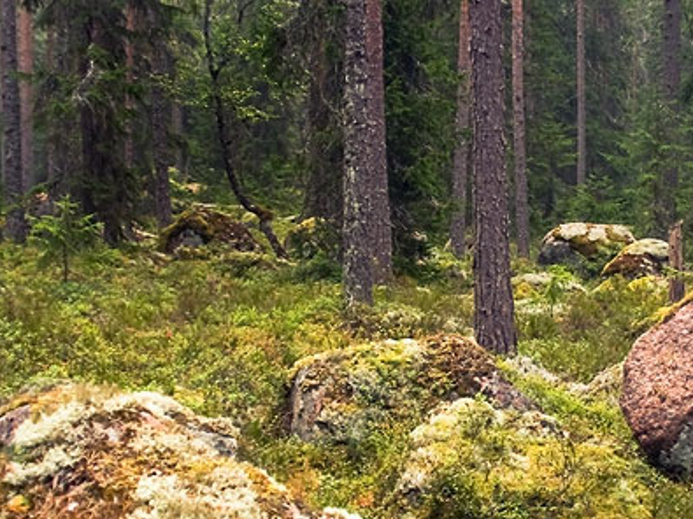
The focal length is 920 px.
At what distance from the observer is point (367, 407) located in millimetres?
10069

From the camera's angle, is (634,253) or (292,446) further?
(634,253)

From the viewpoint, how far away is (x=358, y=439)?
977cm

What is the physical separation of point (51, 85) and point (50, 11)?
1814 millimetres

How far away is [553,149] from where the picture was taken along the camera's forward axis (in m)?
38.1

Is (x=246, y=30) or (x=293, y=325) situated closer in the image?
(x=293, y=325)

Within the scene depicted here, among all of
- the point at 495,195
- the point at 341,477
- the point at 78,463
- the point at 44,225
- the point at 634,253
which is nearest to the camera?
the point at 78,463

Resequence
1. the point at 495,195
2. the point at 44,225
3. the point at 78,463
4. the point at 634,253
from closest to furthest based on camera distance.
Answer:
the point at 78,463 < the point at 495,195 < the point at 44,225 < the point at 634,253

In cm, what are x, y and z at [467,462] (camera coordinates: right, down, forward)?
(120, 201, 887)

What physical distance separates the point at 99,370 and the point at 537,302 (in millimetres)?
10813

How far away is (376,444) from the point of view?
9.63 meters

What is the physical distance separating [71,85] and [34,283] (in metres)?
5.49

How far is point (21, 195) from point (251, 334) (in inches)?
556

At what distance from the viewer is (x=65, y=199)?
67.2 feet

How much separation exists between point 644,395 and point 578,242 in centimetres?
1928

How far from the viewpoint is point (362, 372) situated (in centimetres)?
1045

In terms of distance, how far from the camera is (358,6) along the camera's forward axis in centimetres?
1698

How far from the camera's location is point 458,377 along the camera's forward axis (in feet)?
34.2

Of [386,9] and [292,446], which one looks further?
[386,9]

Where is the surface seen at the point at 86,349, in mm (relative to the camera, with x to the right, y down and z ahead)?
(-3570, 1308, 13441)

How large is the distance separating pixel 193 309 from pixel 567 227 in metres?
16.9

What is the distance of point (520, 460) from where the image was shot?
9.09 metres

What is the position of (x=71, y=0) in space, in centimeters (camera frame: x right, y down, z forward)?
(-619, -585, 2312)
